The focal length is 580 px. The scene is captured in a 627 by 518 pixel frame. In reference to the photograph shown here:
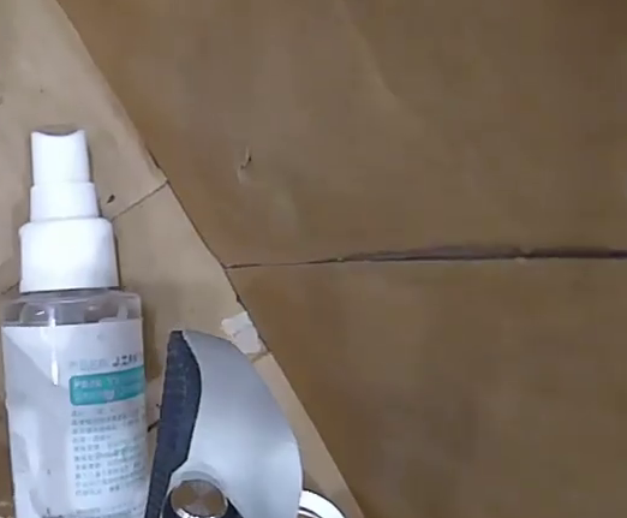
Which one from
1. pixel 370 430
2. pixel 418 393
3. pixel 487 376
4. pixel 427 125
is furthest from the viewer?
pixel 370 430

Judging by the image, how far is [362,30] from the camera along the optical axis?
0.254 feet

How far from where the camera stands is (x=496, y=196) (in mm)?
76

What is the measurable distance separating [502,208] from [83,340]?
0.096m

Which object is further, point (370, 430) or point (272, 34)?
point (370, 430)

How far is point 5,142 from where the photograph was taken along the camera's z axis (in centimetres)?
16.2

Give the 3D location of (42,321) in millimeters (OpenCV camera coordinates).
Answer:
(-65, 14, 129)

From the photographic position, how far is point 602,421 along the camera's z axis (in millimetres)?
82

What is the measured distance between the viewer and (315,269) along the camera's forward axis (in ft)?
0.422

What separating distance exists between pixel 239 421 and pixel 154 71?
87mm

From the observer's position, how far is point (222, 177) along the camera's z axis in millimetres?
142

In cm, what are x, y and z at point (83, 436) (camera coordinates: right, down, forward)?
(-5.5, 4.3, 12.9)

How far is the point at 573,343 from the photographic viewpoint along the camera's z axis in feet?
0.260

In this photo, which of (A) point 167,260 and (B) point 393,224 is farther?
(A) point 167,260

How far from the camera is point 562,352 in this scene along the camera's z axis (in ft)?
0.267

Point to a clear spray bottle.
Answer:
[76, 470]

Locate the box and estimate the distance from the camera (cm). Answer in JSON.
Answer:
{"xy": [448, 108], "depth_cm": 7.4}

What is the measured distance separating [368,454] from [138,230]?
3.74 inches

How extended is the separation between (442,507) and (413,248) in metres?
0.077
